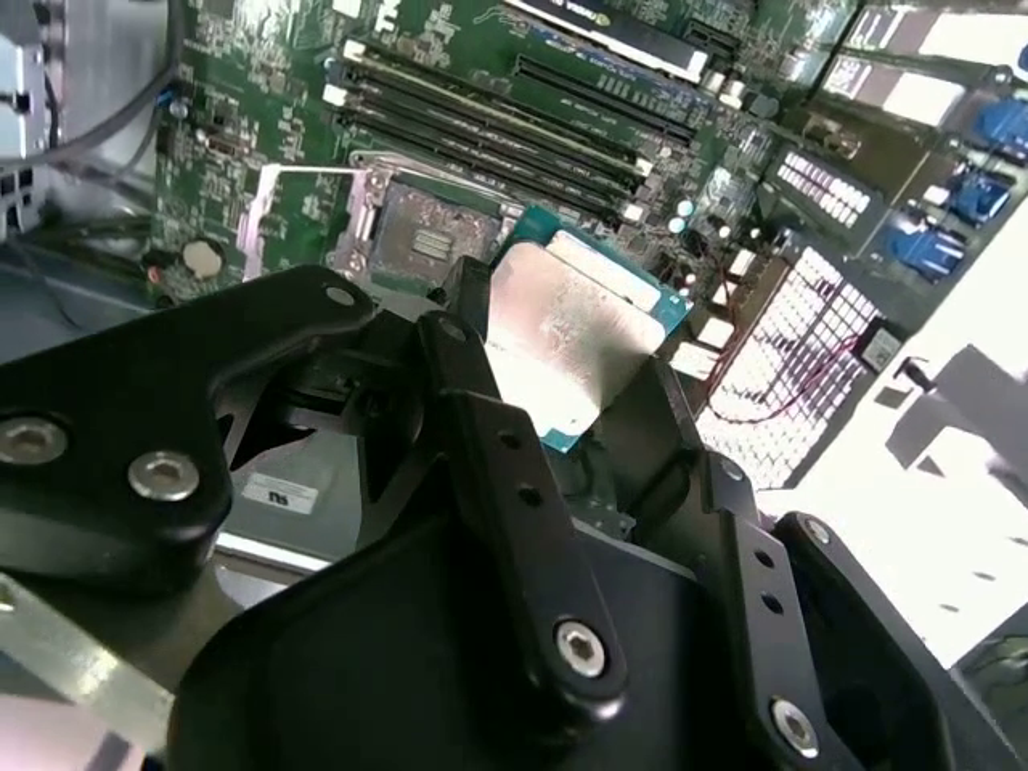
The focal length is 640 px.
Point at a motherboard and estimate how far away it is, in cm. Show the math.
Location: (373, 140)
Edges: (159, 150), (775, 150)
Size in pixels = 775 - 159 = 616 px
Real size ≈ 30.2 cm
Depth = focal length * real size / size in pixels = 640 * 30.2 / 616 = 31.4 cm
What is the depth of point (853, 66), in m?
0.274
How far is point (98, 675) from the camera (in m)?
0.061
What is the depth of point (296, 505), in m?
0.282
